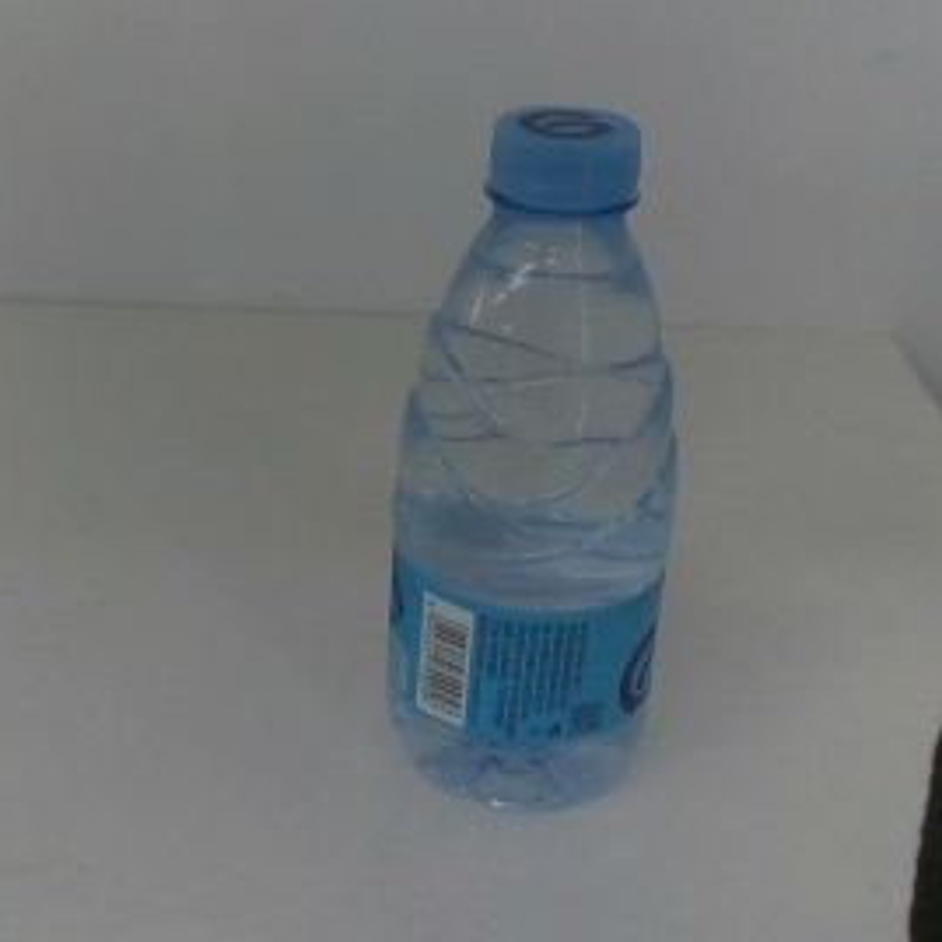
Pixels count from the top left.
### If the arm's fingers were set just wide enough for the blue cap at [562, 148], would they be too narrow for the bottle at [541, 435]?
Yes

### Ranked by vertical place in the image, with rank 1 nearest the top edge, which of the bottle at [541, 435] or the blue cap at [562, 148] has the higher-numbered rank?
The bottle

